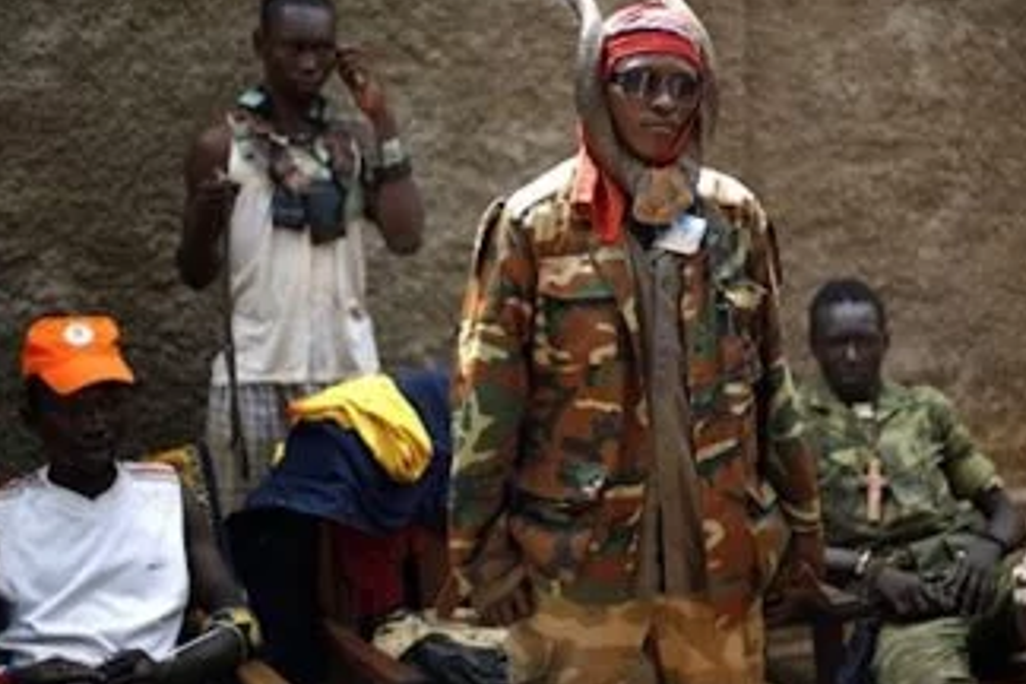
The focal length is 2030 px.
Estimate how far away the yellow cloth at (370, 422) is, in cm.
482.0
